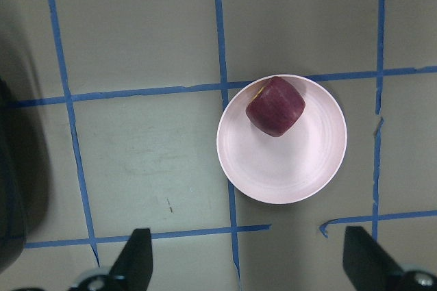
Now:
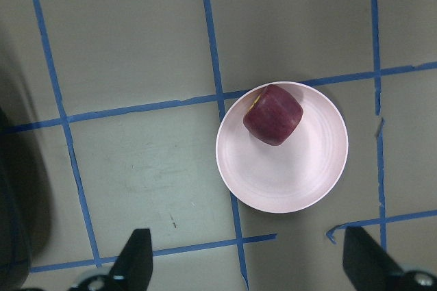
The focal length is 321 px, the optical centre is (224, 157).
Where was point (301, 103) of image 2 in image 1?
[303, 96]
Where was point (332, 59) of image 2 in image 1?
[337, 56]
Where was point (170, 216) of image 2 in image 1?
[167, 201]
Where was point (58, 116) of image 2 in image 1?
[62, 95]
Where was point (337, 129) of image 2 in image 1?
[337, 125]
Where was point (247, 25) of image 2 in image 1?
[256, 16]
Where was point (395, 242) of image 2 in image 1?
[385, 240]
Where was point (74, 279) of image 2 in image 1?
[68, 257]
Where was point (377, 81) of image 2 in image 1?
[379, 81]
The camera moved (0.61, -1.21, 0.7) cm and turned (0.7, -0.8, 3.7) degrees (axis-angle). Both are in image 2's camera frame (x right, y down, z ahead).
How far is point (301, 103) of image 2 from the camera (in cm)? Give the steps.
Match in image 1: (303, 96)
Lens distortion: small
Corrected for the turn = (303, 96) rotated by (-0.7, 0.8, -3.7) degrees = (304, 95)
Disparity in y = 95 - 103 = -8 px, too small to triangulate
Depth by eye ~ 47.6 cm
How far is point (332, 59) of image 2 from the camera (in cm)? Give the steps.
Match in image 1: (337, 56)
Lens distortion: small
Corrected for the turn = (337, 56) rotated by (-0.7, 0.8, -3.7) degrees = (335, 53)
Disparity in y = 53 - 59 = -6 px, too small to triangulate
Depth by eye ~ 47.1 cm
